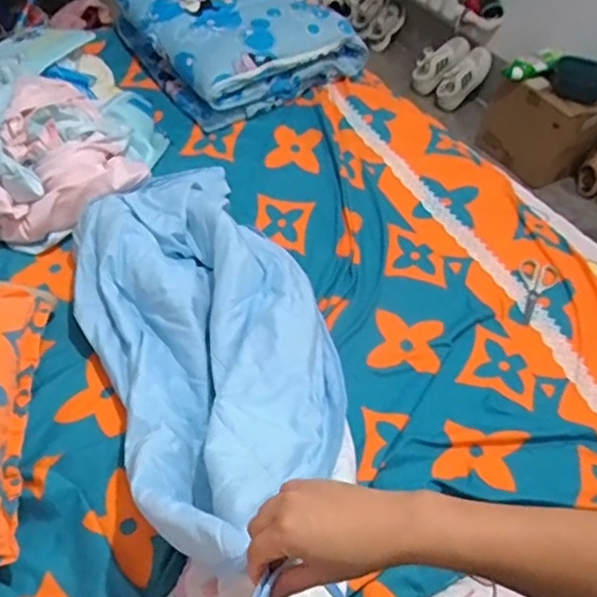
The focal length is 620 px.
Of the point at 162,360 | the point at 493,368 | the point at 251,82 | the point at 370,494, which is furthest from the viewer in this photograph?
the point at 251,82

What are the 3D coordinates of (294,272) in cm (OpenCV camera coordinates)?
(-0.8, -4.7, 115.3)

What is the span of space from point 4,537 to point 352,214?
0.91m

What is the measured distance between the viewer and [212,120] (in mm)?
1541

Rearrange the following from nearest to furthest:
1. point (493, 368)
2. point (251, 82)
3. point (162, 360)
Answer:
1. point (162, 360)
2. point (493, 368)
3. point (251, 82)

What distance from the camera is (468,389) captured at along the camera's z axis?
3.707ft

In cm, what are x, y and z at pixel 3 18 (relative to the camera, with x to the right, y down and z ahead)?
(-116.1, -109.9, 247.9)

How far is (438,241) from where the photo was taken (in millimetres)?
1340

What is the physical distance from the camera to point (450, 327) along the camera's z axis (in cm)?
119.4

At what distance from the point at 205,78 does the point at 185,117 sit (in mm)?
155

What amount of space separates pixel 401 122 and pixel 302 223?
17.50 inches

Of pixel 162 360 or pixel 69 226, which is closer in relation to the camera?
pixel 162 360

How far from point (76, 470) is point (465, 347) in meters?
0.72

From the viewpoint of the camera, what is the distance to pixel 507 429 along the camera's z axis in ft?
3.46

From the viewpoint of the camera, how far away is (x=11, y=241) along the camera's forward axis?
3.943ft

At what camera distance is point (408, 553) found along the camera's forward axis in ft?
1.37

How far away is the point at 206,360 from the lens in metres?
1.02

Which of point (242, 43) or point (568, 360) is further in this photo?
point (242, 43)

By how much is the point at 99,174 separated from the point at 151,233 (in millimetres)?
192

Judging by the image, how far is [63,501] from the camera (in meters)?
0.90

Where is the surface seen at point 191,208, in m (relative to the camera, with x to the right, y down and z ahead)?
(-0.200, -0.167, 1.168)

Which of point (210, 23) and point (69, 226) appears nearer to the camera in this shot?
point (69, 226)

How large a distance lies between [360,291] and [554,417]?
16.55 inches
